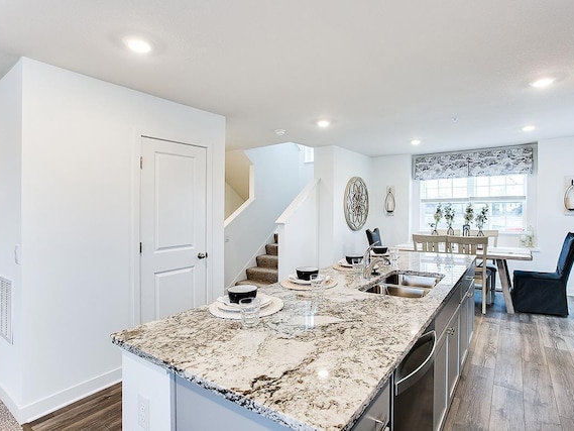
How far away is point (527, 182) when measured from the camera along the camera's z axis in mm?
5147

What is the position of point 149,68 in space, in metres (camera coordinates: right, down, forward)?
(-0.94, -1.01, 2.31)

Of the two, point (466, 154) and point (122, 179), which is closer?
point (122, 179)

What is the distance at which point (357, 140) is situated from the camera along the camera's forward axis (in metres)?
4.75

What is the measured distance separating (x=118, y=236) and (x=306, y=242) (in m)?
2.76

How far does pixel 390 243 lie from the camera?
6.17 metres

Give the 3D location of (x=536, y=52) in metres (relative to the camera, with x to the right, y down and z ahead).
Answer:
(1.56, -1.02, 2.03)

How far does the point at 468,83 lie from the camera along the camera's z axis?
2537mm

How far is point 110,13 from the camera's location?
167cm

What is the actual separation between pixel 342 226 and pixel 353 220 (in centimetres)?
40

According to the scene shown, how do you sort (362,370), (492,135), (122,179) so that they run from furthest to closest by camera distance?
1. (492,135)
2. (122,179)
3. (362,370)

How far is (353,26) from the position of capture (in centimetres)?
177

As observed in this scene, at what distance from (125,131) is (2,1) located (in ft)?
3.68

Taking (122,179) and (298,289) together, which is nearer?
(298,289)

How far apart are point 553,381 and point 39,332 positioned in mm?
3721

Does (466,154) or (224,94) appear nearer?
(224,94)

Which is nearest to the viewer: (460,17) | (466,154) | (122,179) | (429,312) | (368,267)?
(429,312)

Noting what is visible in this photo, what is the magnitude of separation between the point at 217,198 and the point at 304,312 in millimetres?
2168

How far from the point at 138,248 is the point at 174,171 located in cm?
74

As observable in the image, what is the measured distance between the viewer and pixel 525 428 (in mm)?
1967

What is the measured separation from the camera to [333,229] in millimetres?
5030

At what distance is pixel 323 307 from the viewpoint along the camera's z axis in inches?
58.8

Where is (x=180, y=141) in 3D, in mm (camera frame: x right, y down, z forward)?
(-969, -669, 3049)
